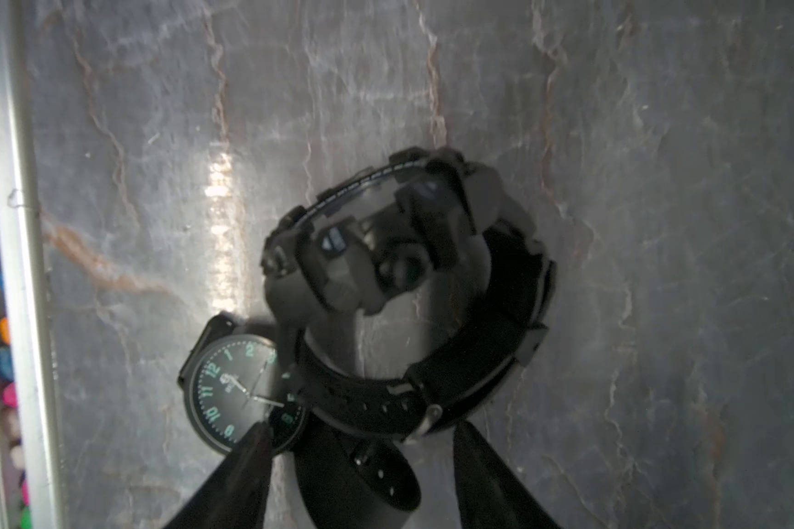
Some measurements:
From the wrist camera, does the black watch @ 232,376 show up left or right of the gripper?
left

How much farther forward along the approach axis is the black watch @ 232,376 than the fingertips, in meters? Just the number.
0.007

